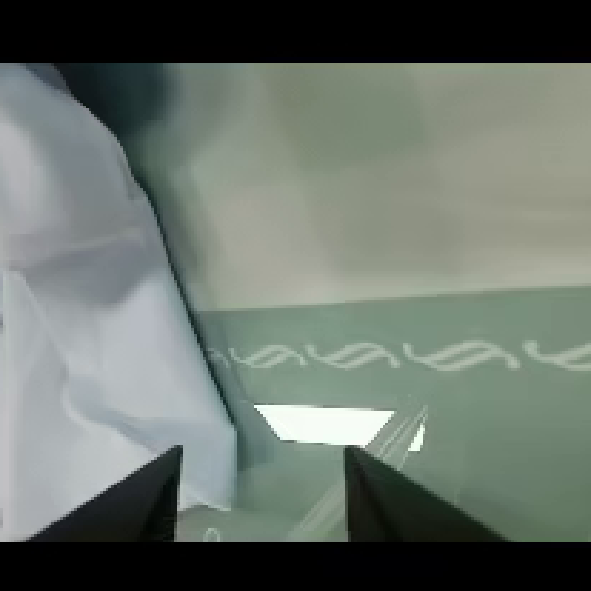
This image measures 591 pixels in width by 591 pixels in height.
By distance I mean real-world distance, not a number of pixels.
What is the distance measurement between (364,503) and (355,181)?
88 millimetres

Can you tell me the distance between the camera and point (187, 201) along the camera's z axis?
0.739ft

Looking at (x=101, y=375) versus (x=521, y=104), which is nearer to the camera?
(x=521, y=104)

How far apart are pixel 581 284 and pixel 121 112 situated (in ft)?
0.50

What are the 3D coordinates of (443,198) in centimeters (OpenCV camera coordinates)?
(3.8, -2.5, 17.3)

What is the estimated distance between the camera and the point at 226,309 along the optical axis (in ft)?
0.79

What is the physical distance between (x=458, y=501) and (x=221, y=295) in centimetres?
10.9

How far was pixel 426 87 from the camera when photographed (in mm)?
163

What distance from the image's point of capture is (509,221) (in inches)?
6.56

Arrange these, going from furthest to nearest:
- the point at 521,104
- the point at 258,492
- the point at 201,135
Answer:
the point at 258,492, the point at 201,135, the point at 521,104

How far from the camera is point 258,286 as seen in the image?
0.23 metres

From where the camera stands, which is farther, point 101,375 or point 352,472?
point 101,375

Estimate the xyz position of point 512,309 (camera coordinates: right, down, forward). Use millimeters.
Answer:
(57, 4, 177)

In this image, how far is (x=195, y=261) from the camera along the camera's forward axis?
0.777 ft

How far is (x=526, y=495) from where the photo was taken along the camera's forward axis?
0.20m

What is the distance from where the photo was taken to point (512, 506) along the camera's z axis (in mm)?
209

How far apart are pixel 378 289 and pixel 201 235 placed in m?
0.07

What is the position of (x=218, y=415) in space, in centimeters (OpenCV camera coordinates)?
(-3.2, 5.0, 26.7)

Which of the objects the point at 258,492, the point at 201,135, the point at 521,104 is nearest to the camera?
the point at 521,104

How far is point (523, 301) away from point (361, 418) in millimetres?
77

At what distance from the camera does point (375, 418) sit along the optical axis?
224mm

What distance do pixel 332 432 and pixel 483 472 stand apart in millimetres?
56

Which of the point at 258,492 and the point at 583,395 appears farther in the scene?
the point at 258,492
